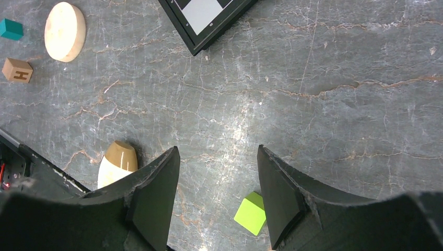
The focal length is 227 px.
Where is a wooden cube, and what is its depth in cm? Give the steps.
Pixel: (17, 70)
Endpoints: (15, 81), (20, 60)
Size in pixels = sqrt((20 - 15)**2 + (81 - 60)**2) = 22 px
Physical size ~ 3.8 cm
Distance from the camera = focal length * physical size / size in pixels = 227 * 3.8 / 22 = 39.2 cm
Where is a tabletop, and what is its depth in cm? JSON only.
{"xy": [324, 104], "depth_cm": 19.5}
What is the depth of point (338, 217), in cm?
4.8
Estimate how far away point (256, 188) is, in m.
0.22
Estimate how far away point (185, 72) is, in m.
0.26
